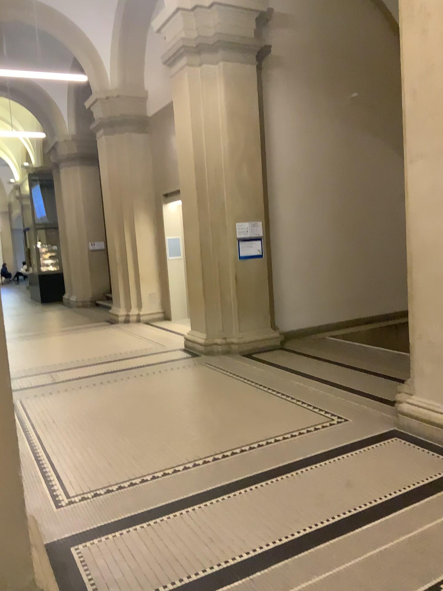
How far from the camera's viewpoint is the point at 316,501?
9.38ft

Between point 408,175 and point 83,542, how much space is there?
3.24m

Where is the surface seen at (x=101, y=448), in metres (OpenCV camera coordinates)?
(-0.93, 1.23, 3.83)

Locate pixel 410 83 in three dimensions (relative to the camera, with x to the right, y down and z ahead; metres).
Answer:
(1.38, -1.49, 3.57)

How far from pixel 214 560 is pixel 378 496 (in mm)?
1066

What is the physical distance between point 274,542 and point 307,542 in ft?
0.53

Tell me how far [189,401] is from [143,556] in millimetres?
2295

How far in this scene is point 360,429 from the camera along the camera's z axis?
3.87 m

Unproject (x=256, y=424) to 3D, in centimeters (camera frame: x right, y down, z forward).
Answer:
(30, 114, 412)

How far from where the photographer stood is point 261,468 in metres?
3.33

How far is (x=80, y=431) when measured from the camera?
4.17 metres

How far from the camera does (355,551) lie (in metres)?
2.39

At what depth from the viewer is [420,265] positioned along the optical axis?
3607mm

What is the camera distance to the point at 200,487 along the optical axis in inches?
124

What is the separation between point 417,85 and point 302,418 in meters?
2.73

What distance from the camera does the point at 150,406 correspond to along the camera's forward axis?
467 cm

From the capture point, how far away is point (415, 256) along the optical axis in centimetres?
371
